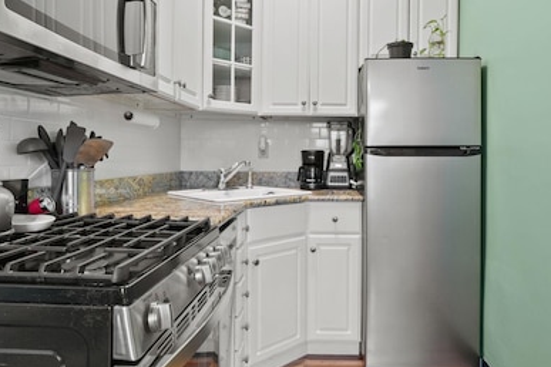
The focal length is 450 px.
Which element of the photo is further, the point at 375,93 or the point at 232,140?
the point at 232,140

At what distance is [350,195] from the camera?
2573mm

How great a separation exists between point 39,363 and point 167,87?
4.80 ft

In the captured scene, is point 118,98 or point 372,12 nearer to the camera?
point 118,98

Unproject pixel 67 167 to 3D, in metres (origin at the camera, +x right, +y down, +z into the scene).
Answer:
(-0.72, -0.06, 1.64)

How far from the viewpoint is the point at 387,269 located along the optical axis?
2.39 meters

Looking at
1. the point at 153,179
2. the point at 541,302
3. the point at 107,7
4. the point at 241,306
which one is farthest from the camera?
the point at 153,179

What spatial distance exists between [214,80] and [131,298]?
2.04m

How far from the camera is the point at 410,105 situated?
2.33 metres

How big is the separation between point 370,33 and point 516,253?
1592 mm

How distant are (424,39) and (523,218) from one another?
4.56 ft

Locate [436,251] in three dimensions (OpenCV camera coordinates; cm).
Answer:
(85, 35, 235)

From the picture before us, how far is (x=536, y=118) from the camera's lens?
1754 millimetres

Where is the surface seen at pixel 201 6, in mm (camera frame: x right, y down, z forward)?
(-417, -1015, 2565)

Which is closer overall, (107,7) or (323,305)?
(107,7)

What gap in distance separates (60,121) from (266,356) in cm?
149

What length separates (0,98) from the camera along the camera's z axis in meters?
1.49

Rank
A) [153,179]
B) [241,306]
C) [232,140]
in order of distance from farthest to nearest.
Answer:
[232,140]
[153,179]
[241,306]

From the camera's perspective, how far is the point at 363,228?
250 centimetres

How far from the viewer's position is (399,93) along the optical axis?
91.9 inches

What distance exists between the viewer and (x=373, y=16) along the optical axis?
9.15 ft

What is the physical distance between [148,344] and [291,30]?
2353mm

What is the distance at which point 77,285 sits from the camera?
0.87 meters
